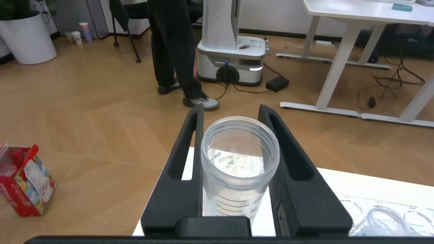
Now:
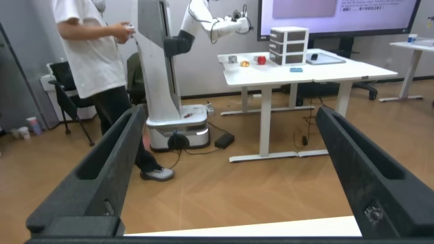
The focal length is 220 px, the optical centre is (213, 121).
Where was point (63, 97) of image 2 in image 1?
[116, 2]
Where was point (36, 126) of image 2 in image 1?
[88, 33]
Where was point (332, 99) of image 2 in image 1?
[418, 64]
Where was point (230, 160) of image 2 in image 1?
[280, 105]
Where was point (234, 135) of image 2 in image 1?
[289, 80]
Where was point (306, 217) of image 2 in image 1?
hidden
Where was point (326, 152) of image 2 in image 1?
[397, 120]
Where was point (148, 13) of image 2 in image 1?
out of view
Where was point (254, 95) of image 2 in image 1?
[318, 41]
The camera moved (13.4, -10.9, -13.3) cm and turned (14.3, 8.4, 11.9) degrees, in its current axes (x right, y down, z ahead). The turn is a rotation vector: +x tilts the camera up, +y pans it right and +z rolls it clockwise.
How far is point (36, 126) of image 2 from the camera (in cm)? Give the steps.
Same point in image 1: (88, 33)
Lens distortion: small
With the camera's turn undone = (88, 33) rotated by (-14.3, -8.4, -11.9) degrees = (39, 118)
Parallax in y = 118 - 126 = -8 px, too small to triangulate
Estimated depth ≈ 255.1 cm
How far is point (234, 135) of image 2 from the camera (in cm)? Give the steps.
Same point in image 1: (289, 80)
Lens distortion: small
With the camera's turn undone = (289, 80) rotated by (-14.3, -8.4, -11.9) degrees = (249, 125)
Parallax in x = 249 - 234 = 15 px
Pixels from centre = 249 - 213 = 36 px
Depth = (focal length × move right - pixels from centre × move ahead) / parallax = (220 × 13.4 - 36 × (-13.3)) / 15 = (2948 - (-478.8)) / 15 = 3426.8 / 15 = 228.5 cm
